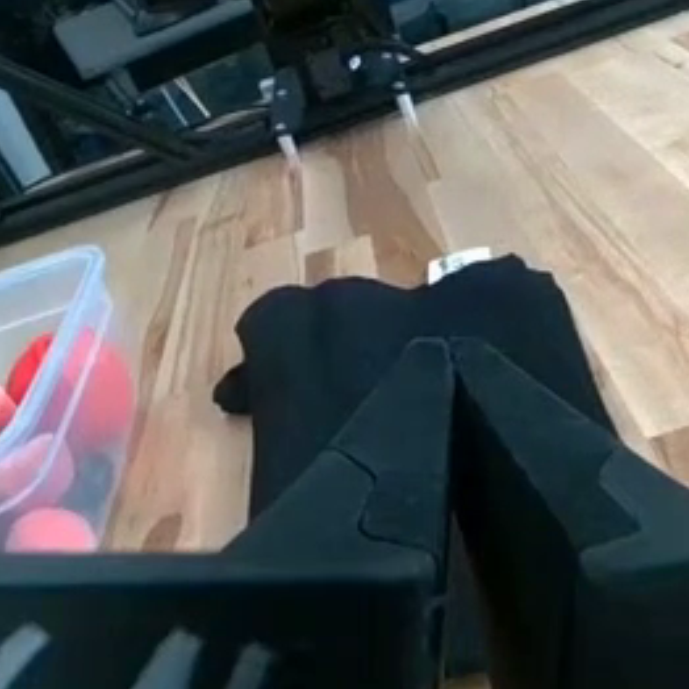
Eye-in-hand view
(1) To pick up the pink round fruit at pixel column 46, row 453, how wide is it across? Answer in mm. Leave out the unit.
Solution: 32
(2) Report the depth value at the pink round fruit at pixel column 46, row 453. Answer in mm. Leave out the unit.
Solution: 325
